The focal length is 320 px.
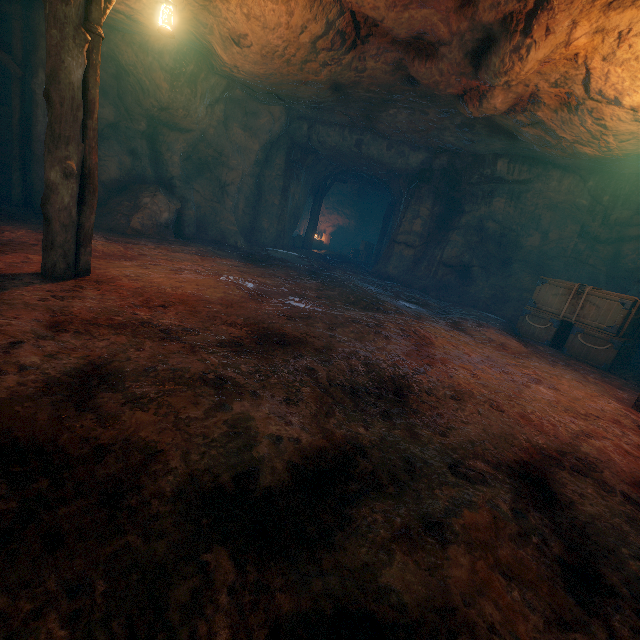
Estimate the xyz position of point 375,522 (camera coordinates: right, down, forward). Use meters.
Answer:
(0.31, 1.14, 1.79)

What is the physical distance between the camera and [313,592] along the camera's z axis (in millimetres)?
1373

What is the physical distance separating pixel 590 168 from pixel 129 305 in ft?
41.6

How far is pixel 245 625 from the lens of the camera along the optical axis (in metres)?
1.20

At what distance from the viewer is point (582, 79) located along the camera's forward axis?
5.44m

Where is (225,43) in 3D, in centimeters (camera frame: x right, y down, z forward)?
(-205, -600, 695)

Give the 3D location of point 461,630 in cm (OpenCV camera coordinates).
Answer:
(59, 130, 134)

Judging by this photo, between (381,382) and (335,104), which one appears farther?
(335,104)

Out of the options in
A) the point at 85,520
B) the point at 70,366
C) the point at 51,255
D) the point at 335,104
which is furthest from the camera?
the point at 335,104

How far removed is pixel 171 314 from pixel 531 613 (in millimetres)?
4030

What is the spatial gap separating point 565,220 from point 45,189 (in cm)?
1421

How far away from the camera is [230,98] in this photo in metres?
10.5

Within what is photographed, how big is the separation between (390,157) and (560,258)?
7.35 m

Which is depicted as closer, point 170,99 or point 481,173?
point 170,99

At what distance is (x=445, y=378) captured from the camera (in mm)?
4094

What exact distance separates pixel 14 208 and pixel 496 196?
1454cm

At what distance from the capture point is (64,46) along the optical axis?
3436 mm

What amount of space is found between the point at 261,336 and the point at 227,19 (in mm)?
6785

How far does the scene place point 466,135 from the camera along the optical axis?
9766mm

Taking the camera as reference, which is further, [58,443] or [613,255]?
[613,255]

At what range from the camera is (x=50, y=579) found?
1.19m

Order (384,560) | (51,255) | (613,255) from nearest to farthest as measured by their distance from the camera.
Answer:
1. (384,560)
2. (51,255)
3. (613,255)

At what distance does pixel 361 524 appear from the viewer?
177 centimetres
